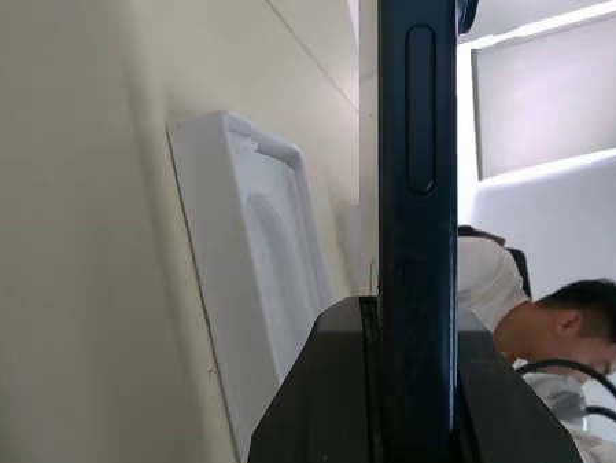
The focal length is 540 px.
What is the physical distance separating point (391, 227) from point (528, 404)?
2.8 centimetres

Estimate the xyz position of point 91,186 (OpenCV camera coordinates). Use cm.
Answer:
(-5.5, -1.1, 14.3)

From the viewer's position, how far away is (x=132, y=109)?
0.561ft

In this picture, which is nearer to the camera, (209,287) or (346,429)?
(346,429)

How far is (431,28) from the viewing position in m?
0.06

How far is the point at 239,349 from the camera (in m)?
0.19

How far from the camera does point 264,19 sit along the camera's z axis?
34.0 cm

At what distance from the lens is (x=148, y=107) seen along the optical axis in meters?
0.18

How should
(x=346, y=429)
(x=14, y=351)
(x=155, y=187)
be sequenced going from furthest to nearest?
(x=155, y=187)
(x=14, y=351)
(x=346, y=429)

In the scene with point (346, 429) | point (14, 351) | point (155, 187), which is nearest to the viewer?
point (346, 429)

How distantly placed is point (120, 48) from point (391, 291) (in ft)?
0.48

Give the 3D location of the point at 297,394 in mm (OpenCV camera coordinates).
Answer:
(-1, 21, 68)

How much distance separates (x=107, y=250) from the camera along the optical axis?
5.59 inches

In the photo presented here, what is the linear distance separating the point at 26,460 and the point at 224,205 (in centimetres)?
10.3

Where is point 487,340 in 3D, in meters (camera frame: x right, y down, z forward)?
(0.026, 0.016, 0.076)

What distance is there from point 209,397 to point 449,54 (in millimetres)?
139

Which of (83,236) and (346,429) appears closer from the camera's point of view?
(346,429)

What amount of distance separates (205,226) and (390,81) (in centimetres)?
13.2

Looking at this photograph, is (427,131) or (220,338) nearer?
(427,131)

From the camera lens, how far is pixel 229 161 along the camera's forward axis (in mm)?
188

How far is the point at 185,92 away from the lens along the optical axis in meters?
0.21

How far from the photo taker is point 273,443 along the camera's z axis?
0.201 ft
